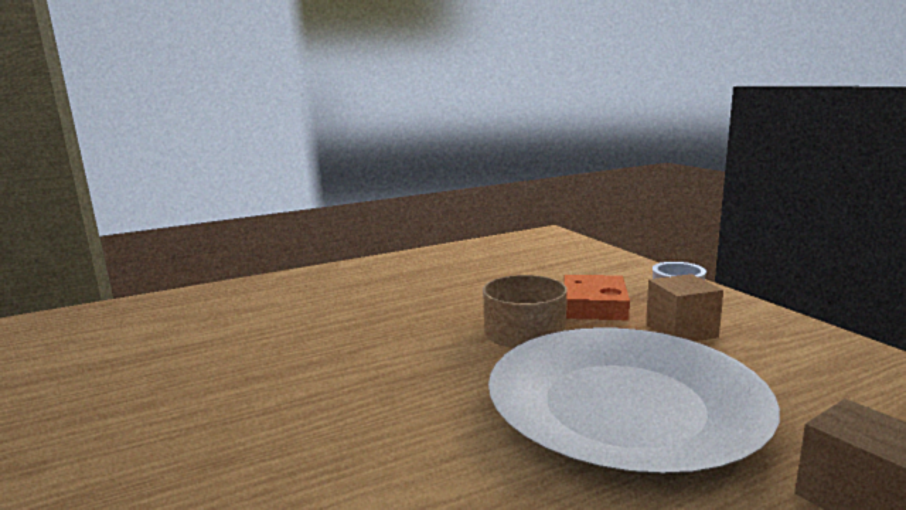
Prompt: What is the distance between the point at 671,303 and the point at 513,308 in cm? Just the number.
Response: 13.3

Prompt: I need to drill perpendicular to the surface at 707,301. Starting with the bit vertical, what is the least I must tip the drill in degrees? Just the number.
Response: 90

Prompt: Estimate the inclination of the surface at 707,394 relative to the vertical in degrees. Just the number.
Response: 68

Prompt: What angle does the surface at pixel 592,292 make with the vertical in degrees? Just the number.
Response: 89

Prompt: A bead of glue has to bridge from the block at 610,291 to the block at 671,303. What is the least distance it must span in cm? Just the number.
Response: 1.6

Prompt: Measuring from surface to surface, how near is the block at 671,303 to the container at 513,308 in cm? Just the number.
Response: 7.4

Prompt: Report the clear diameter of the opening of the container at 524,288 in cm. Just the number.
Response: 7.0

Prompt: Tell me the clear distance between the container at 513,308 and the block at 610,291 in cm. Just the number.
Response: 1.0

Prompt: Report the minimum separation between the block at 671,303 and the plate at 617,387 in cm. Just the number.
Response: 2.1

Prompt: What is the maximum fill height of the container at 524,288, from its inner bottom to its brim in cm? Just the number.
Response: 3.3

